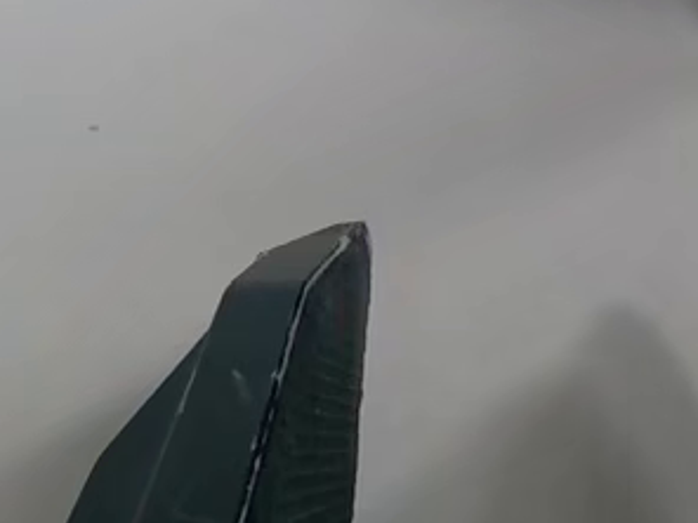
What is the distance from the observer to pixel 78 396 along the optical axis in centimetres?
12.1

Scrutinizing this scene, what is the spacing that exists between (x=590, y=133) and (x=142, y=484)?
0.10m

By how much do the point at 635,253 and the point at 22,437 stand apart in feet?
0.27

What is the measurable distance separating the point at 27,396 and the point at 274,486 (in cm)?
6.4

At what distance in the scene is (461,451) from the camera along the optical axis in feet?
0.36

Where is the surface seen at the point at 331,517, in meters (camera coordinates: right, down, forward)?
(-0.001, 0.023, 0.087)

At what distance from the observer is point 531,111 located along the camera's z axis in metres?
0.15

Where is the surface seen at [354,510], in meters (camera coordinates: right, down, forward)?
(0.001, 0.025, 0.099)

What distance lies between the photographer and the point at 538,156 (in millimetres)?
139

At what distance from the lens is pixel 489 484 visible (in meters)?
0.11

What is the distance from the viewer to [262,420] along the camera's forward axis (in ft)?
0.23

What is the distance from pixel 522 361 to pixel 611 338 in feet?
0.04

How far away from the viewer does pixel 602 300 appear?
4.74 inches

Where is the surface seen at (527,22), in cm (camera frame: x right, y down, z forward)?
(3.2, -4.3, 16.1)

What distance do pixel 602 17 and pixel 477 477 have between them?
9.1 centimetres

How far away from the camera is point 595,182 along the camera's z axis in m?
0.13

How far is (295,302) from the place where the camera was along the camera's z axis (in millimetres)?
82
